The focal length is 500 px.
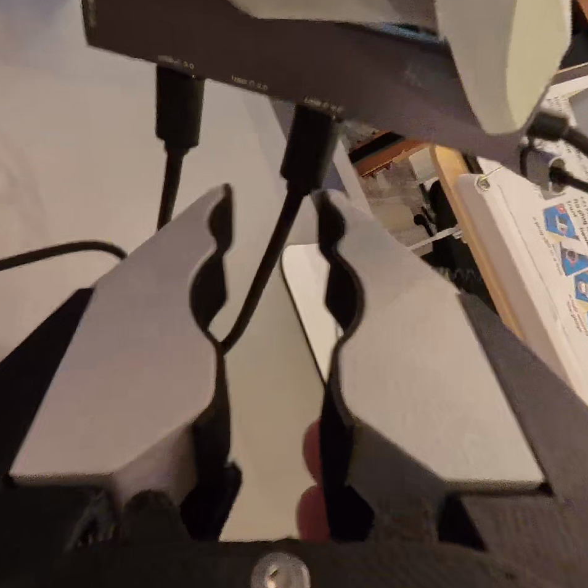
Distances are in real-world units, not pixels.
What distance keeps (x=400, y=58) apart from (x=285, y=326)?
0.324 metres

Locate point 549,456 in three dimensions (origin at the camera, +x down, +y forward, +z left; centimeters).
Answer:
(2.1, 7.0, -3.4)

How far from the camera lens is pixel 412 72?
10.2 centimetres

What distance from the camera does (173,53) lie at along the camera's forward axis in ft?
0.361

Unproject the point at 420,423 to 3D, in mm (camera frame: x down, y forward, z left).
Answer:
(18, 73, -18)

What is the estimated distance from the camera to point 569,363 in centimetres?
37.1

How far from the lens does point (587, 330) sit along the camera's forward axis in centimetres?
39.6

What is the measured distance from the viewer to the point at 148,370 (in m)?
0.078

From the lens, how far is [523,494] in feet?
0.217

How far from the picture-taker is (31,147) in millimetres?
265

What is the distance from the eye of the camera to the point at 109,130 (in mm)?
319

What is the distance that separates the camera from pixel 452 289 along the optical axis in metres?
0.097

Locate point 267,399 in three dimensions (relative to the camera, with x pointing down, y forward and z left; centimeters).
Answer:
(7.2, 36.5, 1.9)
